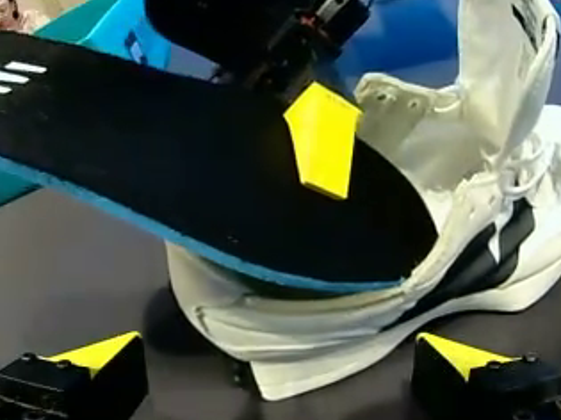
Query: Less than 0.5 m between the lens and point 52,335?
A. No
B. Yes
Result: B
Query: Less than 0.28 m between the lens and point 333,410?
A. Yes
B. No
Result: A
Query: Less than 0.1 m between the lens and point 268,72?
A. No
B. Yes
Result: A
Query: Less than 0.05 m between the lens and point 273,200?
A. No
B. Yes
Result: A
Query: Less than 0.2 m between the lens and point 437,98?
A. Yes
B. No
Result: A
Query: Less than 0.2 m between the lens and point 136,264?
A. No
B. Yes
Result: A
